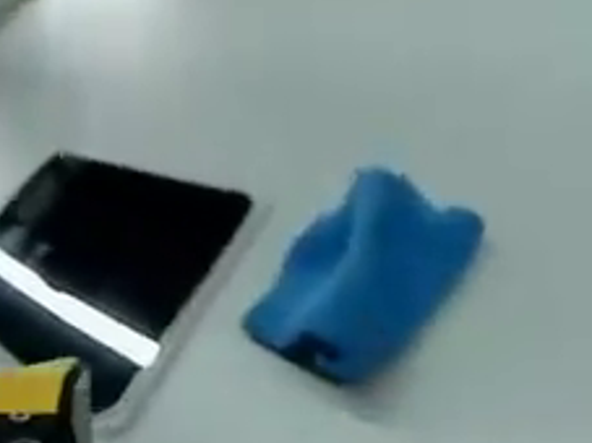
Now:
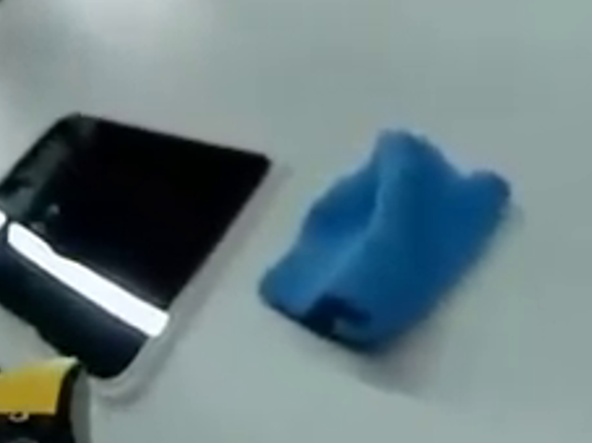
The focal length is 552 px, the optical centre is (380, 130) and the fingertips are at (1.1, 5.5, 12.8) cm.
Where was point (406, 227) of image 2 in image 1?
[382, 265]
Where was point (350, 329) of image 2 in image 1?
[330, 364]
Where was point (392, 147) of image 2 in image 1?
[369, 185]
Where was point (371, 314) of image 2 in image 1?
[349, 349]
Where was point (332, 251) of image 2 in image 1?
[312, 288]
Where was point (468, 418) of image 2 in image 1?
out of view
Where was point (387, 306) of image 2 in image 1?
[365, 341]
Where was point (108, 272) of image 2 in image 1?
[100, 304]
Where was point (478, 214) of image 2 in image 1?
[453, 250]
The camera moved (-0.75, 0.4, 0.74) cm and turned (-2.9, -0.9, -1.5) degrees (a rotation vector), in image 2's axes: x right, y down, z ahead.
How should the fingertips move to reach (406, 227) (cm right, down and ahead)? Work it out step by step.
Same point in image 1: (382, 265)
Lens distortion: small
With the camera's turn undone = (382, 265) rotated by (2.9, 0.9, 1.5) degrees = (387, 236)
Shift in x = 387 - 406 = -19 px
Pixels from centre = 387 - 380 = 7 px
Depth = (focal length * move right - pixels from centre * move ahead) / shift = (552 * (-0.75) - 7 * 0.74) / (-19) = (-414 - 5.18) / (-19) = -419.18 / (-19) = 22.1 cm
Right of the camera = (x - centre x) * depth / focal length = (406 - 380) * 22.1 / 552 = 1.0 cm
Down from the camera = (y - centre y) * depth / focal length = (227 - 130) * 22.1 / 552 = 3.9 cm
From the fingertips = (right, down, depth) - fingertips = (1.0, 3.9, 22.1) - (1.1, 5.5, 12.8) = (-0.1, -1.6, 9.3) cm
Is that point where the fingertips would close? no
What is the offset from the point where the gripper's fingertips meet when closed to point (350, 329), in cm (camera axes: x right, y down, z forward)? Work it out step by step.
Same point in image 1: (330, 364)
Lens distortion: too large to triangulate
Estimated depth: about 19.4 cm
Right of the camera: about -1.1 cm
Down from the camera: about 7.4 cm
From the fingertips = (right, down, depth) - fingertips = (-1.1, 7.4, 19.4) - (1.1, 5.5, 12.8) = (-2.2, 1.9, 6.6) cm
Is that point where the fingertips would close? no
